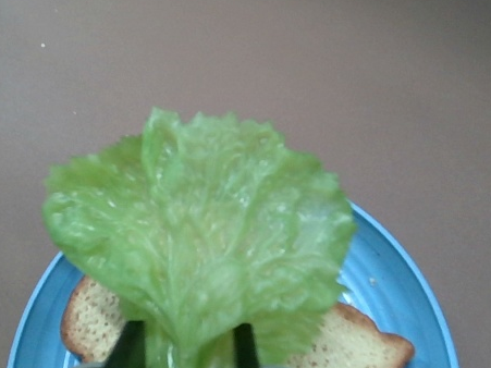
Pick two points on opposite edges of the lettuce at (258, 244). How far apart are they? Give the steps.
Real size ≈ 9.7 cm
Edges: (123, 313), (346, 200)
Size in pixels = √((346 − 123)² + (313 − 200)²) = 250 px
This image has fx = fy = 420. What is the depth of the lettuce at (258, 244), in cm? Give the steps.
Distance = focal length × real size / size in pixels = 420 × 9.7 / 250 = 16.3 cm
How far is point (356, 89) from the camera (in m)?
0.28
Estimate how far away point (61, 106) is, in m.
0.30
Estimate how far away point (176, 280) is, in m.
0.14
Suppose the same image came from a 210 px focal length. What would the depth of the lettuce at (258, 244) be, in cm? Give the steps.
Distance = focal length × real size / size in pixels = 210 × 9.7 / 250 = 8.1 cm
